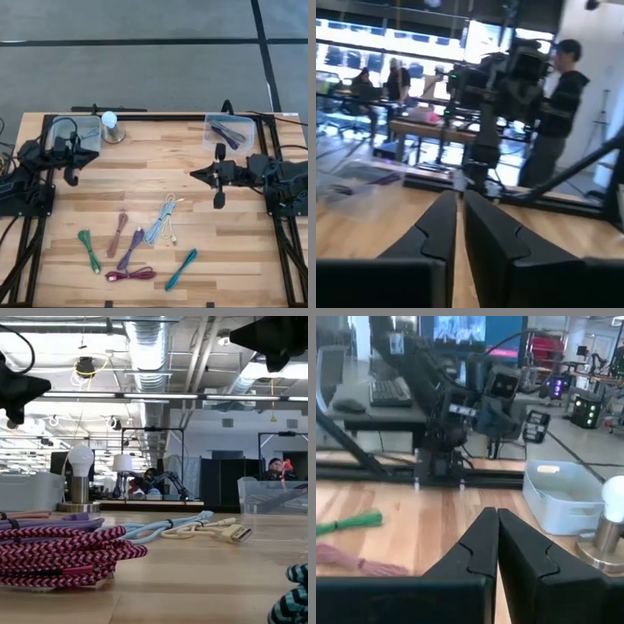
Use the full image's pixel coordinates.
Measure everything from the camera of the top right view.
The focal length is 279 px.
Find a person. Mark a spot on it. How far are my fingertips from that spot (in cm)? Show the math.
Where the fingertips would meet: pixel (460, 205), depth ~ 11.0 cm
Person: pixel (555, 108), depth ~ 45.2 cm
Ahead = object depth - fingertip depth = 45.2 - 11.0 = 34.2 cm
Right of the fingertips ~ 18.6 cm
Down from the fingertips ~ -9.8 cm
Total distance = sqrt(ahead**2 + right**2 + down**2) = sqrt(34.2**2 + 18.6**2 + (-9.8)**2) = 40.1 cm
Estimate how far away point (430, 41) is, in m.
3.921
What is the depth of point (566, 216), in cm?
73.0
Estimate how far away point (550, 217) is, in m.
0.707
